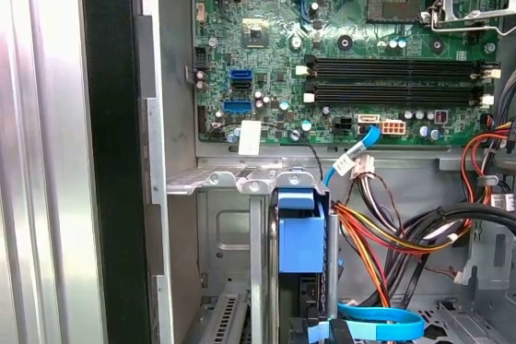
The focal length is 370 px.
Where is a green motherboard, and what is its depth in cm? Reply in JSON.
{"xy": [341, 51], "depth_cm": 29.1}
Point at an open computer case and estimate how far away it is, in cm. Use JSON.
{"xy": [212, 221], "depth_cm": 32.4}
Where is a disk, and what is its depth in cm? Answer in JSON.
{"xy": [303, 239], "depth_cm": 16.9}
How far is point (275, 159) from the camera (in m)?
0.312
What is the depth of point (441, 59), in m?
0.293
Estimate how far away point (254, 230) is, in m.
0.173
